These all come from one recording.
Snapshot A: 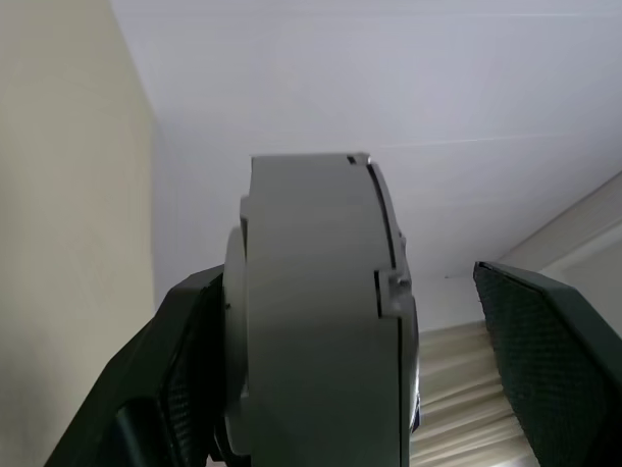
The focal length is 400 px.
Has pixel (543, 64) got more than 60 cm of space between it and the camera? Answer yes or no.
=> Yes.
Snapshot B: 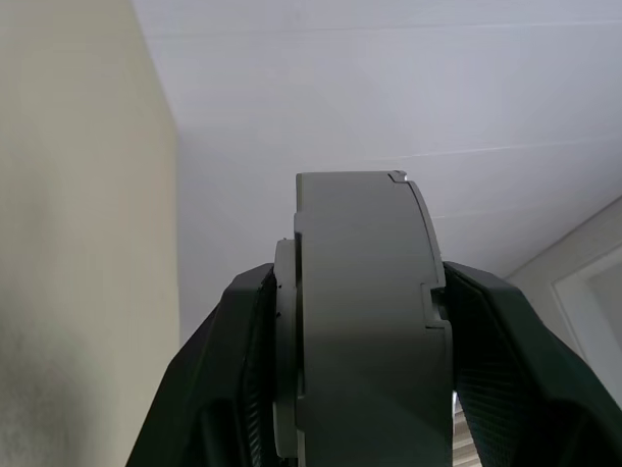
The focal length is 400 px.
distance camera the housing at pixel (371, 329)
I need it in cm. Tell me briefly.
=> 7.7 cm.
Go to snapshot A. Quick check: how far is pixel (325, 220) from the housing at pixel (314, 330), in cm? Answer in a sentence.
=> That's roughly 2.3 cm.
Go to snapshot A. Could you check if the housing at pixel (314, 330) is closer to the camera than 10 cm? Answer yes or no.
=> Yes.
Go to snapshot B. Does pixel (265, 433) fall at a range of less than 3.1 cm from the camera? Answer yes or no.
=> No.
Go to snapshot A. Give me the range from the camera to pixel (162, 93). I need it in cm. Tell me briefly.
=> 78.2 cm, roughly.
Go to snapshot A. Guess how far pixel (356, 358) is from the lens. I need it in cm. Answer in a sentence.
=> Pixel (356, 358) sits about 7.1 cm away.
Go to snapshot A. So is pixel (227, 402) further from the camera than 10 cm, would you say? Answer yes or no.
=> No.
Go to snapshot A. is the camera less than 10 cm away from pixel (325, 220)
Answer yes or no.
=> Yes.
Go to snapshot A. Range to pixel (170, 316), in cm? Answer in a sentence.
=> It's about 7.2 cm away.
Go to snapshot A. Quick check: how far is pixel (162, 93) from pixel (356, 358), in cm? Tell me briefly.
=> Straight line: 82.4 cm.
